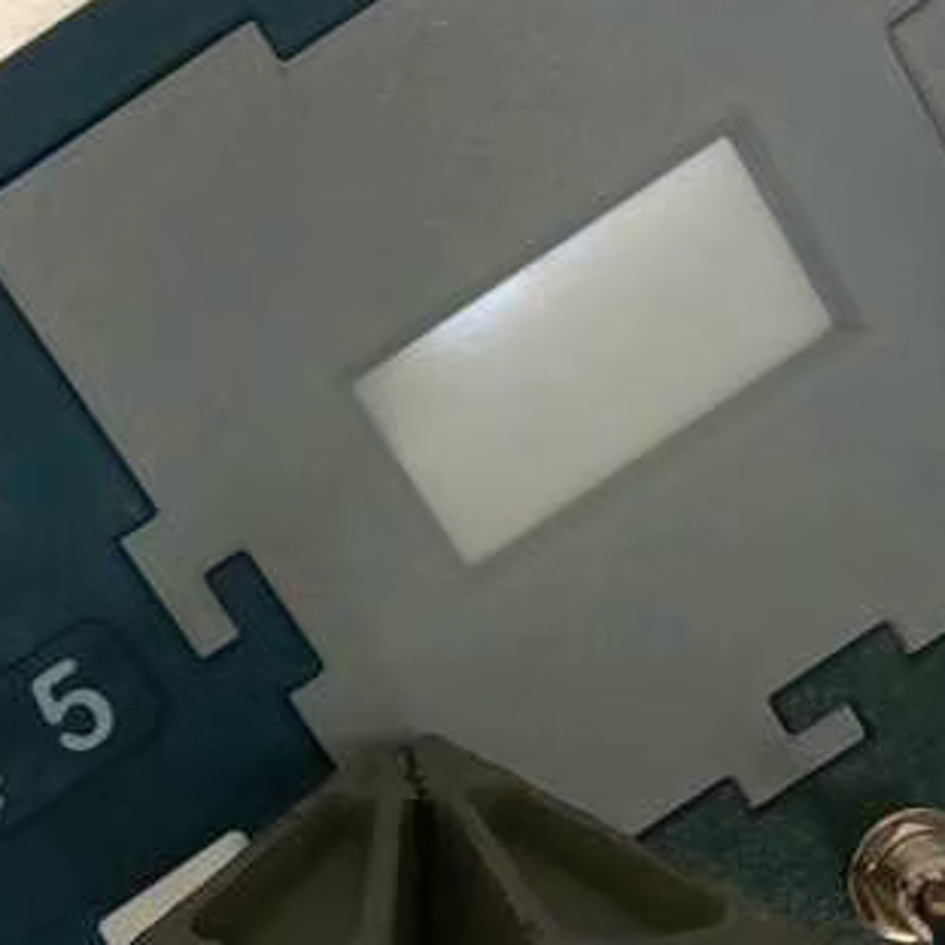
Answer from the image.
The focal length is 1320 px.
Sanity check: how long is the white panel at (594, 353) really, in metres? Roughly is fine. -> 0.05 m.
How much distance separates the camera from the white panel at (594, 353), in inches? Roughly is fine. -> 6 in.
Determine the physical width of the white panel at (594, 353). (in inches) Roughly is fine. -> 1 in.
